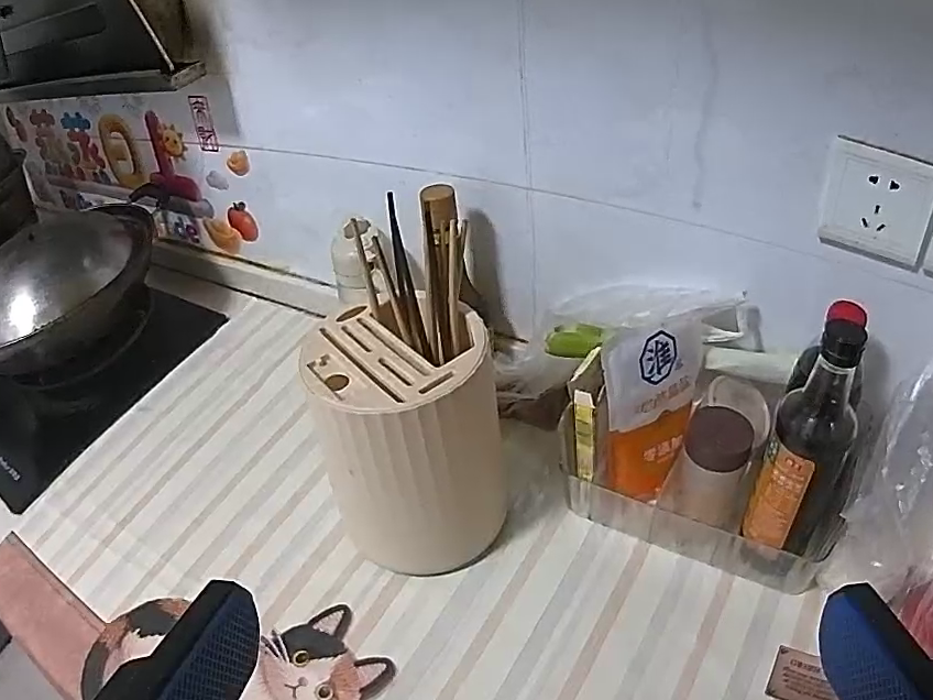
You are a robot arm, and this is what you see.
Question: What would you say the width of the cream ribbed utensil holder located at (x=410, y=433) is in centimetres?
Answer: 13.7 centimetres, roughly.

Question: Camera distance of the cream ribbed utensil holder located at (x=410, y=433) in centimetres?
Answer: The camera is 47.1 centimetres from the cream ribbed utensil holder located at (x=410, y=433).

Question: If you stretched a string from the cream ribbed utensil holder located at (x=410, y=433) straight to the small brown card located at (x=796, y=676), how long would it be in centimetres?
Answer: Straight line: 36.8 centimetres.

